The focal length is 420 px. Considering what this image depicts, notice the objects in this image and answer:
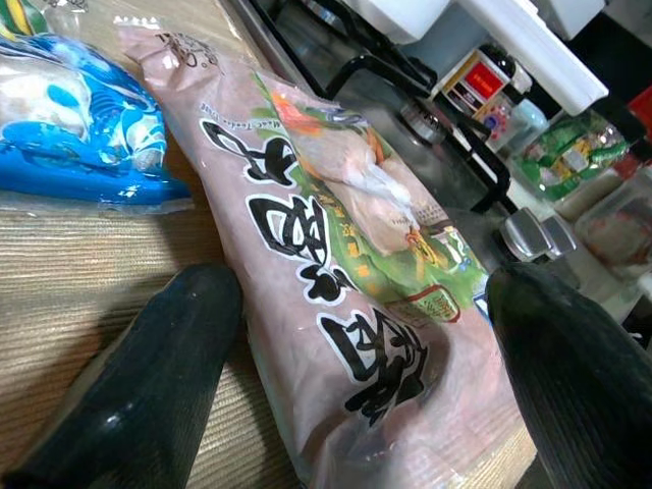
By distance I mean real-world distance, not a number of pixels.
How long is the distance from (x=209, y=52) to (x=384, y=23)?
27.5 cm

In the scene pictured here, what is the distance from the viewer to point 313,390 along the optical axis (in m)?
0.092

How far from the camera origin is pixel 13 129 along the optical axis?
0.280ft

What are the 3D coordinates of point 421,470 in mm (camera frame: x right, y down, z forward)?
(23, 54, 100)

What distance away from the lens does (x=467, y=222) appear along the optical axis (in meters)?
0.257

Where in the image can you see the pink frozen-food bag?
[346, 295]

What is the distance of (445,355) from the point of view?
120 millimetres

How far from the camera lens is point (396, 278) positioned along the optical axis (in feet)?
0.451

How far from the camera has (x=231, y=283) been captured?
0.093 meters

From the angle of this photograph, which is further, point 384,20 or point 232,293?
point 384,20

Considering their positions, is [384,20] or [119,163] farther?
[384,20]

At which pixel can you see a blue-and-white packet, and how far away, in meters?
(83, 133), 0.097 meters

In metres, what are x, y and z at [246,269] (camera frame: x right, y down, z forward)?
(-0.020, 0.005, 0.099)

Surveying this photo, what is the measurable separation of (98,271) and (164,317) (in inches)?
1.41

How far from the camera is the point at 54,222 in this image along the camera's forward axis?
0.096 m

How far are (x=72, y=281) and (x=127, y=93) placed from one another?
0.053 metres

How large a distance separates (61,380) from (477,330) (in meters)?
0.121

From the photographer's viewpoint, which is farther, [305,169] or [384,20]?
[384,20]

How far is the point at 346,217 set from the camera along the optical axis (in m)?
0.140
